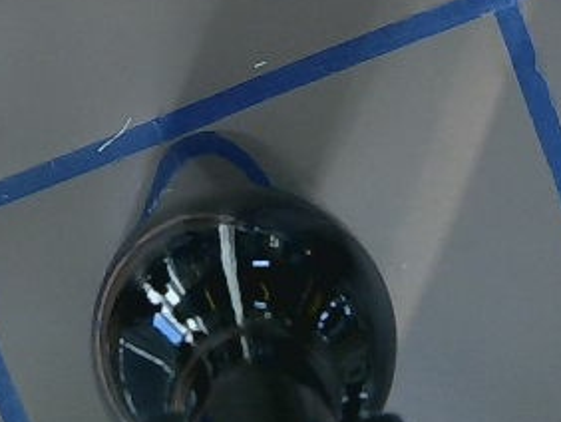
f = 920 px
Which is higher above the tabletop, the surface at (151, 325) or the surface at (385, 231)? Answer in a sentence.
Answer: It's the surface at (151, 325).
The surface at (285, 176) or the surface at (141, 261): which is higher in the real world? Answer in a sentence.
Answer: The surface at (141, 261) is higher.
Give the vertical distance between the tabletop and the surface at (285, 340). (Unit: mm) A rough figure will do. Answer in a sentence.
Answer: Its height is 184 mm.
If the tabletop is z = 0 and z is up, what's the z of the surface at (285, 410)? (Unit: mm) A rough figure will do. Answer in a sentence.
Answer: It's 216 mm up.
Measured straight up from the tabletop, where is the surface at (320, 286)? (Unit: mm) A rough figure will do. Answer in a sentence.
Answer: It's 167 mm up.
